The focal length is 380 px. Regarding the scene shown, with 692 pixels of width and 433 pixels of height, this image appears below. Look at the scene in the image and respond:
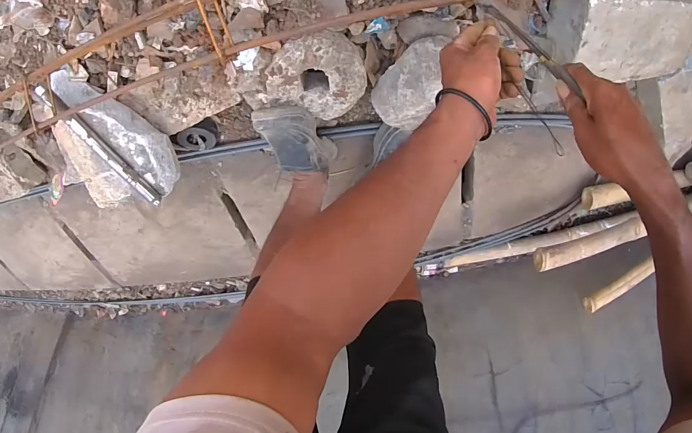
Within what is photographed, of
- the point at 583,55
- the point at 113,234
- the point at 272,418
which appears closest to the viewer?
the point at 272,418

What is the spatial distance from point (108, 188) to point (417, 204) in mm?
637

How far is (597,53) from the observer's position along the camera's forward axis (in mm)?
486

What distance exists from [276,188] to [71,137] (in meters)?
0.487

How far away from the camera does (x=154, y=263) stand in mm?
1140

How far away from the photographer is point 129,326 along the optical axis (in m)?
1.386

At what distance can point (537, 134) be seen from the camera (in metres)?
0.830

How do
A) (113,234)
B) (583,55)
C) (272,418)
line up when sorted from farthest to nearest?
(113,234), (583,55), (272,418)

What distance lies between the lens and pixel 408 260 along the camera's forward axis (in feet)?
1.000

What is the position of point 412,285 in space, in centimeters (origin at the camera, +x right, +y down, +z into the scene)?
(12.1, 12.3, 66.4)

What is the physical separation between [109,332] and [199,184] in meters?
1.016

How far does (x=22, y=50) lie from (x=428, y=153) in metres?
0.723

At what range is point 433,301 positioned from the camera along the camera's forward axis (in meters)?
1.200

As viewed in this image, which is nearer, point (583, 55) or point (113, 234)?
point (583, 55)

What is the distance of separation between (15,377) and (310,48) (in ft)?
6.612

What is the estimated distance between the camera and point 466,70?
323 millimetres

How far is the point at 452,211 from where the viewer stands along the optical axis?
0.958m

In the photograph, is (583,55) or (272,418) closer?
(272,418)

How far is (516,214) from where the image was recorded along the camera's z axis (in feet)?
3.488

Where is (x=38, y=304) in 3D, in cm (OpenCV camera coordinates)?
(-152.5, 49.9, 142.0)

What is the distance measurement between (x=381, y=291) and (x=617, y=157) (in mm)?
223

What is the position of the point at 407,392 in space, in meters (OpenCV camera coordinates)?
(0.101, 0.264, 0.524)
